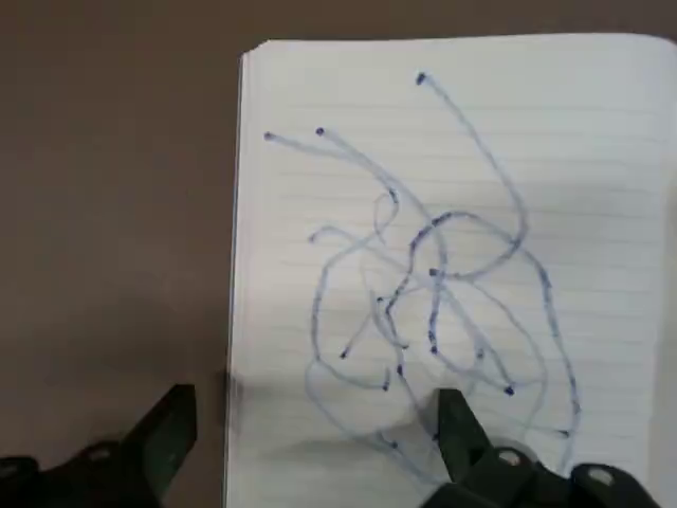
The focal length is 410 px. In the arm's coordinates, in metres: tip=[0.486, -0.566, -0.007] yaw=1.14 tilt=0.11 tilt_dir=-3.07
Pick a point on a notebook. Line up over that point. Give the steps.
Notebook: at (452, 217)
Spot straight below the gripper: (318, 393)
Gap right in the image: about 0.047 m
Gap up in the image: about 0.066 m
Image right, in the arm's axes = (cos(yaw), sin(yaw)) = (cos(1.14), sin(1.14)) = (0.418, 0.909)
Image up, in the arm's axes = (-sin(yaw), cos(yaw)) = (-0.909, 0.418)
Move = gap right * image right + gap up * image up = 0.047 * (0.418, 0.909) + 0.066 * (-0.909, 0.418) = (-0.040, 0.070) m
Target = tip + move = (0.486, -0.566) + (-0.040, 0.070) = (0.446, -0.496) m
Length of the move = sqrt((-0.040)^2 + 0.070^2) = 0.081 m
Lined up already (within 0.02 m)? 0.081 >= 0.02, so no
